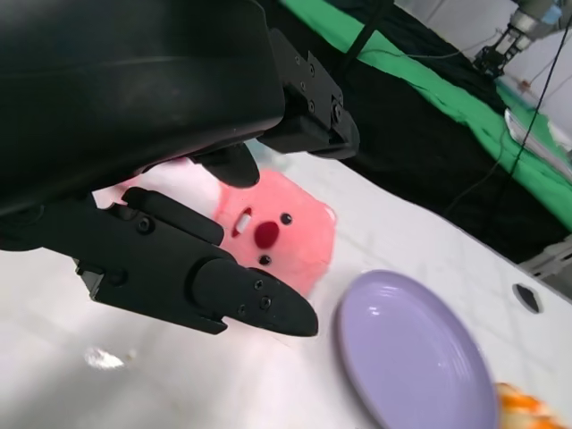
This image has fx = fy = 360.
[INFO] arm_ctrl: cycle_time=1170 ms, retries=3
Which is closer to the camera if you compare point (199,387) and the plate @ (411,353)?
point (199,387)
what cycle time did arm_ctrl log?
It logged a cycle time of 1170 ms.
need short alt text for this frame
Black gripper over a pink plush toy
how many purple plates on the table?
Just one
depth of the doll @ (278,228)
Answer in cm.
26.8
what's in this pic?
A black robot gripper is over a white table with a pink plush toy, a purple plate and something orange at the edge, with black and green material behind.
